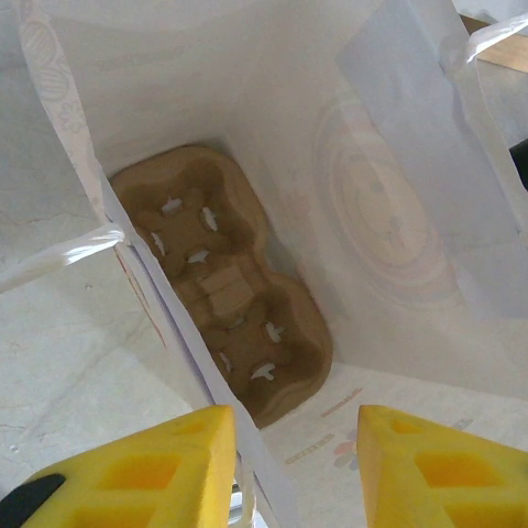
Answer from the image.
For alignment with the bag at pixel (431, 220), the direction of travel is right.
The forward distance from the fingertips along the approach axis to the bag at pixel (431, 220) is 12 cm.
